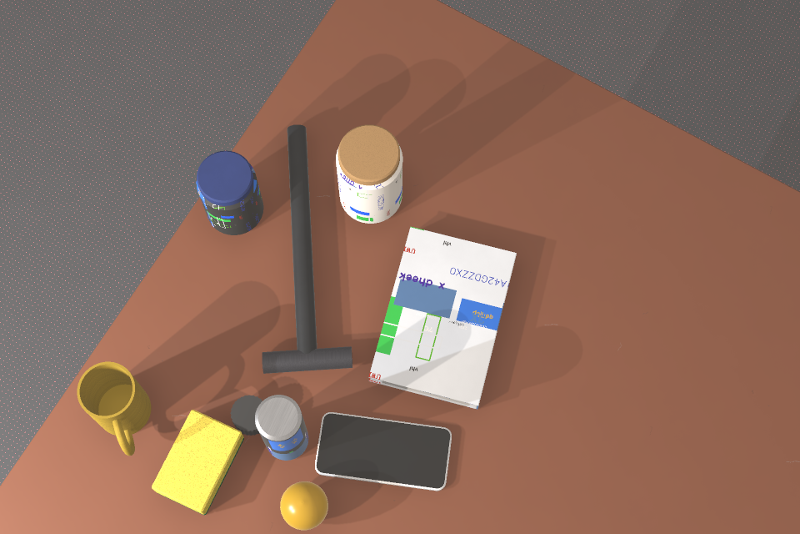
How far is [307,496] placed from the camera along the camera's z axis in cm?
154.3

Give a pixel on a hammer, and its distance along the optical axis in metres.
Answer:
[303, 275], 1.659 metres

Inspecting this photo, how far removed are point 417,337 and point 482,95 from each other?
351 millimetres

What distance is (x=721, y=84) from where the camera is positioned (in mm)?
2722

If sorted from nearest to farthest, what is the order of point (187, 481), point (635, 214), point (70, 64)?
point (187, 481)
point (635, 214)
point (70, 64)

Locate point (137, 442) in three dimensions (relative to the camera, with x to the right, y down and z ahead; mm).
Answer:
(-321, 214, 1618)

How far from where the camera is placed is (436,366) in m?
1.626

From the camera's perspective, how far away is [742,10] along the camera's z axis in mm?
2776

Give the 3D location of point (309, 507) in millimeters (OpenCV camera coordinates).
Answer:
(-105, 280, 1539)

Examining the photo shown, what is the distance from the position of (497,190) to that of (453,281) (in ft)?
0.478

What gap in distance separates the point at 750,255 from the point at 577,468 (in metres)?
0.359

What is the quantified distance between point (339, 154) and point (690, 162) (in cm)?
47.8

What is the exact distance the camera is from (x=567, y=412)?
1.631 m

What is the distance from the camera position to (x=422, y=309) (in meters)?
1.649

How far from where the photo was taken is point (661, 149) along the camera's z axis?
174.1cm

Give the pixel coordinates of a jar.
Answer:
(229, 193)

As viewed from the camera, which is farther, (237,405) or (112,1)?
(112,1)

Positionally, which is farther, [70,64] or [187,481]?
[70,64]

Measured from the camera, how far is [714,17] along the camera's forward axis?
2771 millimetres
